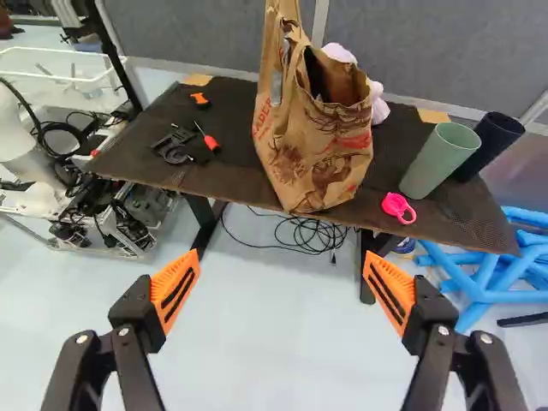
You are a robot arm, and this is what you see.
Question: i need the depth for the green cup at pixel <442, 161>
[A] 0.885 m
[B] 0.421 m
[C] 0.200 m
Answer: [B]

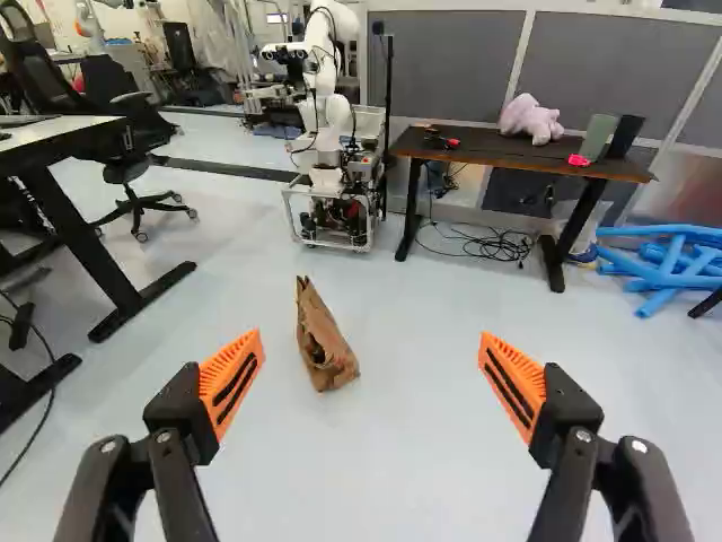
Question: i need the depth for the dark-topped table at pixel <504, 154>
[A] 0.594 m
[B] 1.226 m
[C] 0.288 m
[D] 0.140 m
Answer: [B]

